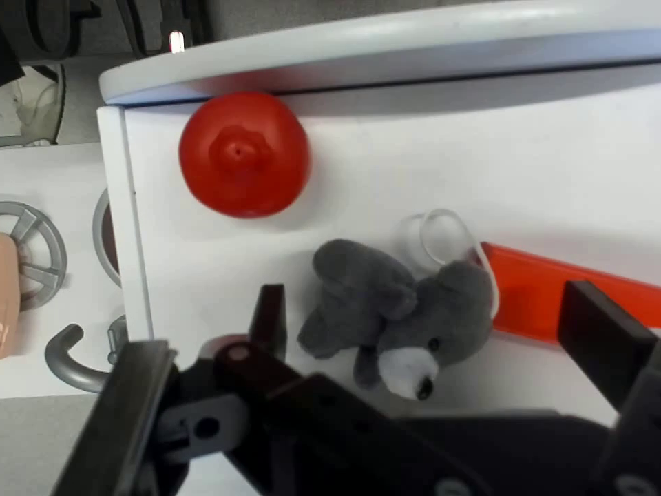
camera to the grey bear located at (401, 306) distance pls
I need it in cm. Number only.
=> 15.8
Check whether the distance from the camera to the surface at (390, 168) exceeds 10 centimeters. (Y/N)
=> Y.
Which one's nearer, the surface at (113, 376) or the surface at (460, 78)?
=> surface at (113, 376)
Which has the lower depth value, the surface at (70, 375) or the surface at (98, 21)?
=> surface at (98, 21)
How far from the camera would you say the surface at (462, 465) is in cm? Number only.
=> 7.6
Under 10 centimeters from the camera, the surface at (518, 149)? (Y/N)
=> N.
